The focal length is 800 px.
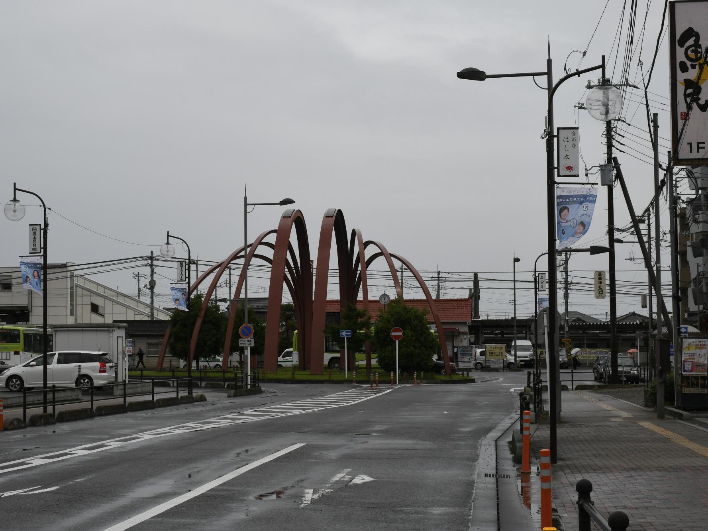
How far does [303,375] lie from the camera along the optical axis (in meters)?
50.2

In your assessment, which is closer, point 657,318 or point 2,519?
point 2,519

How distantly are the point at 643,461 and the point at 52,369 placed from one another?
2871cm

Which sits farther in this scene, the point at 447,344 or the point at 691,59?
the point at 447,344

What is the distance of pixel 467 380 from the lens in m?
47.6

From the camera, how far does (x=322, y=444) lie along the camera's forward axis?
1608cm

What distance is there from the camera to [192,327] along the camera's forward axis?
58.4 m

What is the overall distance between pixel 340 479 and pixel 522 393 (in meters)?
5.02

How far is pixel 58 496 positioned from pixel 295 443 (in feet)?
22.2

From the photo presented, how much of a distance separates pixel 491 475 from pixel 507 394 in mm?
23966

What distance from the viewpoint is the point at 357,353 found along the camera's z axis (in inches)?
2539

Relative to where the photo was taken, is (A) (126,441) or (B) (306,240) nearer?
(A) (126,441)

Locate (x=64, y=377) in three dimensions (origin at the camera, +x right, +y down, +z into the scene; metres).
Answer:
(-12.77, 4.94, 35.16)

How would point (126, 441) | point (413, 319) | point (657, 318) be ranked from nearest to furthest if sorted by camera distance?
point (126, 441), point (657, 318), point (413, 319)

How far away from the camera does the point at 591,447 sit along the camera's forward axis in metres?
14.7

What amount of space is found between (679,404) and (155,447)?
14612 mm

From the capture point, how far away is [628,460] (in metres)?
12.8

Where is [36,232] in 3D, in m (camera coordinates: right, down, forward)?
(-19.45, -2.02, 48.76)

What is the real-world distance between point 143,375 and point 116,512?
3975 centimetres

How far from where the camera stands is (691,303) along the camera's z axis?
6036cm

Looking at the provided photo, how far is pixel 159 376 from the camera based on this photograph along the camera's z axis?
48.9m

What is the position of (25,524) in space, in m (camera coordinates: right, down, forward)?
(-3.42, 2.69, 8.28)

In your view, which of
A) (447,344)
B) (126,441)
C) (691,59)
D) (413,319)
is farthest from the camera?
(447,344)
